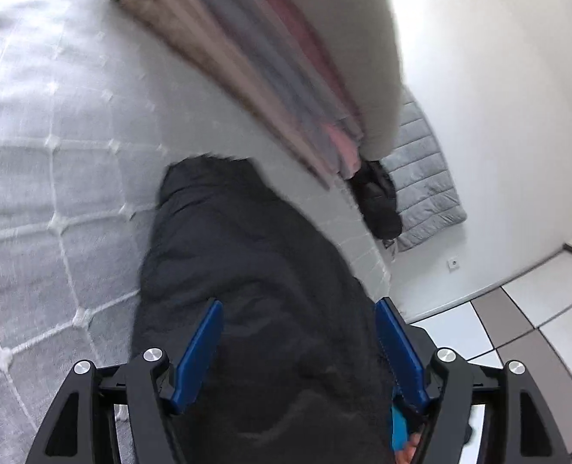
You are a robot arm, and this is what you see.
The camera is separated from point <463, 197> by 1599 mm.
The depth of point <167, 164> is 261 mm.
The image puts point <446, 41> at a depth of 1329 mm.
How much farther point <376, 216> is than point <213, 64> from the camera: 793 mm.
From point <446, 41> to point <167, 164> it is 2169 mm.
The direct distance between point <354, 73> and point <463, 197> works out to 1566 mm.
Point <354, 73> is at a depth of 515 mm.
